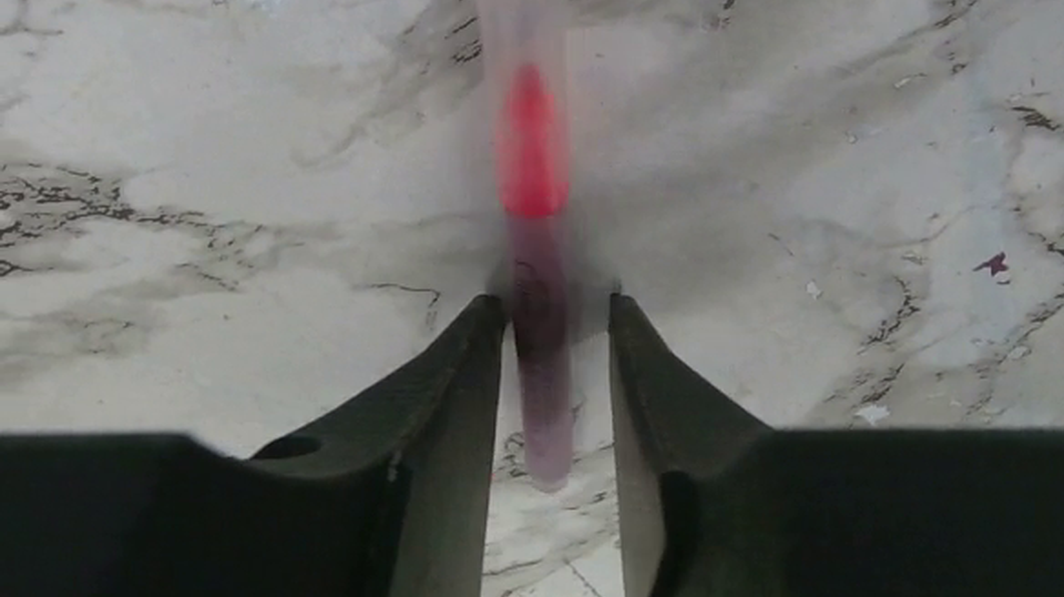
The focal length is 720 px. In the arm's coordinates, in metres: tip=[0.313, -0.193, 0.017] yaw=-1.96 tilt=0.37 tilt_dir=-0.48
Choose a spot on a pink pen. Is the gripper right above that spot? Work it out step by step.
Pink pen: pixel (520, 0)
Going straight down, the gripper lands at: (556, 305)
Gap right in the image ~ -0.004 m
Gap up in the image ~ 0.063 m
Image right, in the arm's axes = (cos(yaw), sin(yaw)) = (cos(-1.96), sin(-1.96)) = (-0.379, -0.925)
Image up, in the arm's axes = (-sin(yaw), cos(yaw)) = (0.925, -0.379)
Move = gap right * image right + gap up * image up = -0.004 * (-0.379, -0.925) + 0.063 * (0.925, -0.379) = (0.060, -0.020) m
Goal = tip + move = (0.313, -0.193) + (0.060, -0.020) = (0.373, -0.213) m
Length of the move = sqrt(0.060**2 + (-0.020)**2) = 0.063 m
Lined up (within 0.02 m)? 0.063 >= 0.02, so no
